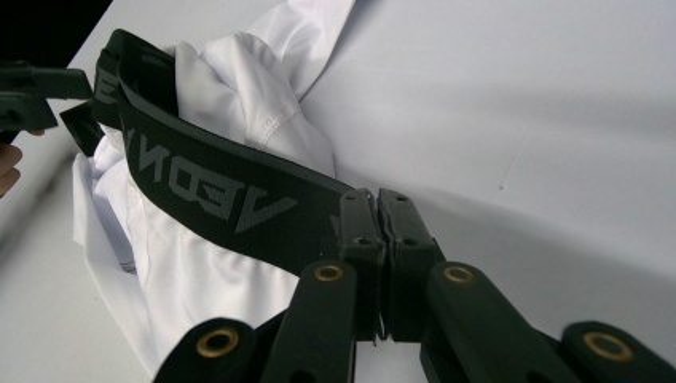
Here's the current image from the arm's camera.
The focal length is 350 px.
Q: Would you say the waistband near 198,181 sits under 5 centimetres away from the camera?
A: nope
Q: Could you estimate how far the white garment near 239,96 is from the camera, in cm? Round it.
A: roughly 17 centimetres
Q: Please estimate how far the white garment near 239,96 lies from the waistband near 198,181. Give it in cm. Round it.
A: roughly 7 centimetres
